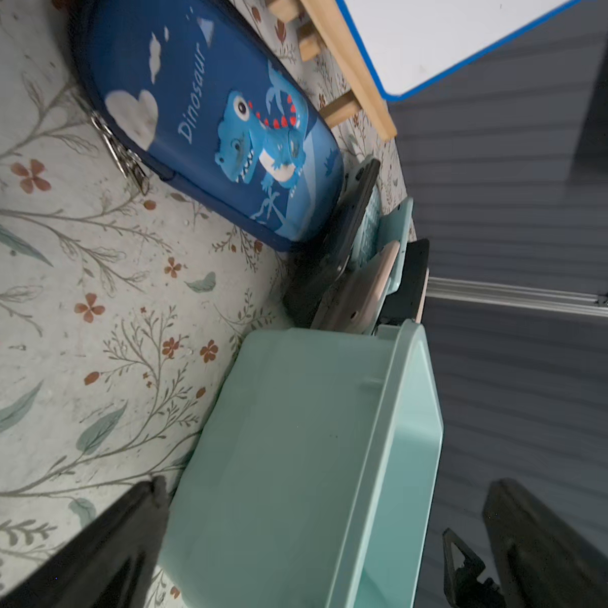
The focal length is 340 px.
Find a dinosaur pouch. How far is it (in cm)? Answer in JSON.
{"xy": [201, 110], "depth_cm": 18.6}
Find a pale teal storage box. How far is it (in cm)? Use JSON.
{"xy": [299, 509], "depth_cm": 19.0}
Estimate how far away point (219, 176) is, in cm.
20.2
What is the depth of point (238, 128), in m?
0.206
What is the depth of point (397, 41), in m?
0.235
